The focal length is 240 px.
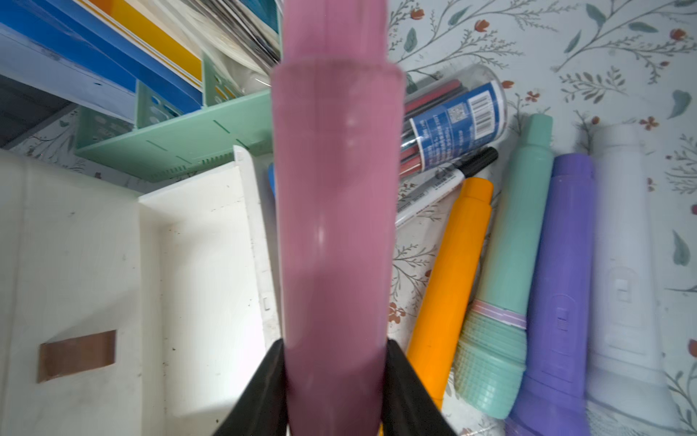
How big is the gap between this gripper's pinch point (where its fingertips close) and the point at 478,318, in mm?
150

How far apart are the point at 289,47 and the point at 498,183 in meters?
0.248

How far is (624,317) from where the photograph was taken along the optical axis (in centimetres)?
17.2

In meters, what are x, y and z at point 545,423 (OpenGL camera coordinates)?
(0.138, -0.130, -0.162)

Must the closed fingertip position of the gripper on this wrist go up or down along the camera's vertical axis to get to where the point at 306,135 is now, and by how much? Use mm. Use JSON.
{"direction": "up", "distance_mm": 68}

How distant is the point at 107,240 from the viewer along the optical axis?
0.202 m

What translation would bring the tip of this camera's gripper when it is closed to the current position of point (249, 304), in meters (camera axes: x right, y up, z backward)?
(-0.100, -0.044, -0.176)

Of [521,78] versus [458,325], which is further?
[521,78]

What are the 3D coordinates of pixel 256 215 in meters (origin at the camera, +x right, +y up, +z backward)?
(-0.069, -0.001, -0.206)

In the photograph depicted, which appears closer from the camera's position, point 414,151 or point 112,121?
point 414,151

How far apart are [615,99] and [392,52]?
0.731 feet

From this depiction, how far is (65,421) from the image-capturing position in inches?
5.97

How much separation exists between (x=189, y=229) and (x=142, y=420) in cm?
17.9

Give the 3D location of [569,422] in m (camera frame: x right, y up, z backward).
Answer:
(0.151, -0.126, -0.159)

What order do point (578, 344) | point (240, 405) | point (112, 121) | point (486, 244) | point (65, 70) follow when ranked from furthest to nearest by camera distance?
point (112, 121) > point (65, 70) > point (486, 244) > point (578, 344) > point (240, 405)

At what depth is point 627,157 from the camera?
20.0cm

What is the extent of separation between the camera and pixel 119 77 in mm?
272

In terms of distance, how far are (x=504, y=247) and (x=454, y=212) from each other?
0.047m

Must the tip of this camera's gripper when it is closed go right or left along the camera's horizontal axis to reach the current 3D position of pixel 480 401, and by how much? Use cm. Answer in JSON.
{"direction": "right", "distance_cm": 10.1}

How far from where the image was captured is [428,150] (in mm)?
209

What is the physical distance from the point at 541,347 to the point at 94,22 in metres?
0.431

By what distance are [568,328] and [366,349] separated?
19.2 centimetres

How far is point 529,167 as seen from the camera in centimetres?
21.1

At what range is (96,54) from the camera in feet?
0.814

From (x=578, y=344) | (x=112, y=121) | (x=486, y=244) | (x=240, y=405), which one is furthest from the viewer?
(x=112, y=121)

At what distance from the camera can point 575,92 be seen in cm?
24.0

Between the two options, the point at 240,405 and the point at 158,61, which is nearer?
the point at 240,405
